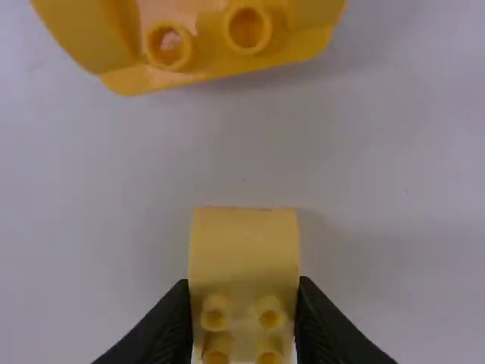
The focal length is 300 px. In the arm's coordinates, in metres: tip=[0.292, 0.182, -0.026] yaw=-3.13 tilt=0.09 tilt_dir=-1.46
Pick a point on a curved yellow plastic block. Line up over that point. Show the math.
Curved yellow plastic block: pixel (243, 246)
Where the gripper would land: (245, 294)
Offset right in the image ~ 0.000 m
Offset up in the image ~ 0.020 m
Image right, in the arm's axes = (cos(yaw), sin(yaw)) = (cos(-3.13), sin(-3.13)) = (-1.000, -0.012)
Image up, in the arm's axes = (-sin(yaw), cos(yaw)) = (0.012, -1.000)
Move = offset right * image right + offset up * image up = 0.000 * (-1.000, -0.012) + 0.020 * (0.012, -1.000) = (0.000, -0.020) m
Target = tip + move = (0.292, 0.182) + (0.000, -0.020) = (0.292, 0.162) m
Length of the move = sqrt(0.000**2 + (-0.020)**2) = 0.02000 m
Lined up already (within 0.02 m)? 0.02000 >= 0.02, so no
